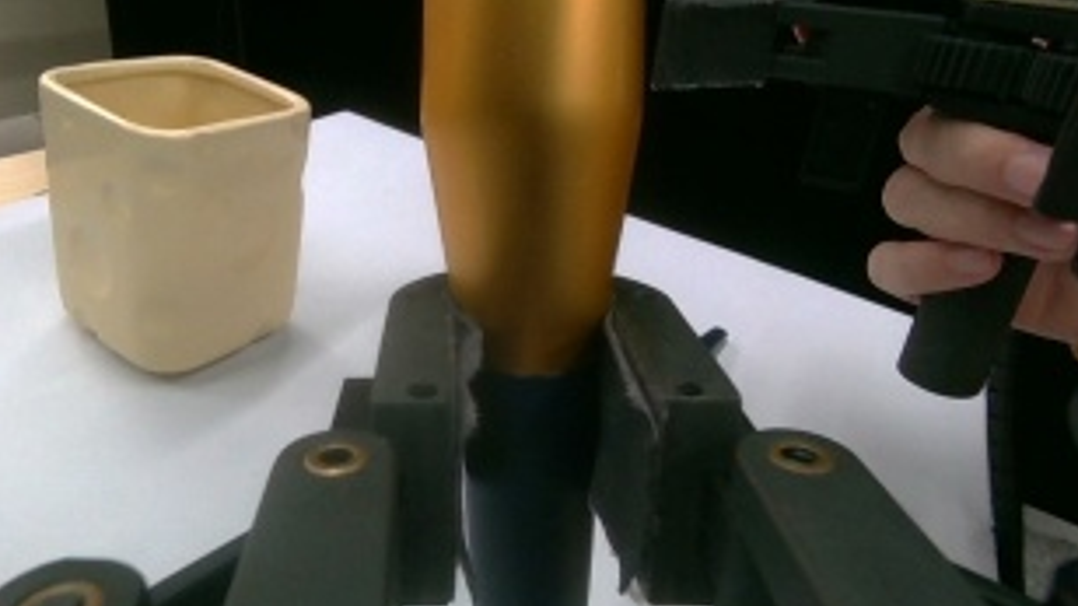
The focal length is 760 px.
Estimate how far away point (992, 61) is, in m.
0.190
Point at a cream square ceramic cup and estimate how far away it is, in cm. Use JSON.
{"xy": [176, 138], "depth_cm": 25.8}
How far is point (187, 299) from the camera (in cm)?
29.2
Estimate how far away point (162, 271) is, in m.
0.283
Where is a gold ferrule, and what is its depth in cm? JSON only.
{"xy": [530, 71], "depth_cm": 7.1}
